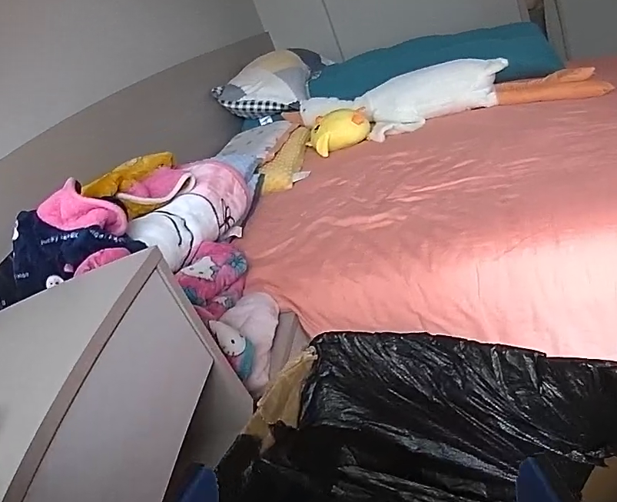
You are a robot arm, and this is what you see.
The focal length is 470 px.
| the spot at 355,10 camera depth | 268.7 cm. |
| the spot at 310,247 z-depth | 101.4 cm. |
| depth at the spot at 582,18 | 314.5 cm. |
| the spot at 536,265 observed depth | 77.9 cm. |
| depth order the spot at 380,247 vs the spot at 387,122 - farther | The spot at 387,122. |
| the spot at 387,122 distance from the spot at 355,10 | 157.5 cm. |
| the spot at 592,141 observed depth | 102.0 cm. |
